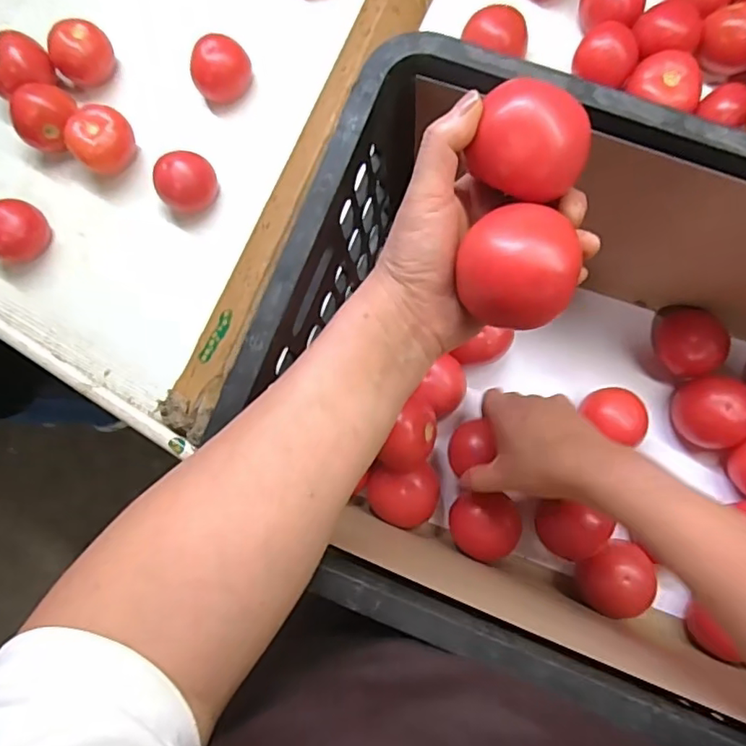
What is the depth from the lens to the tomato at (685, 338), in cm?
54.2
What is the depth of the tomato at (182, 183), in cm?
60.9
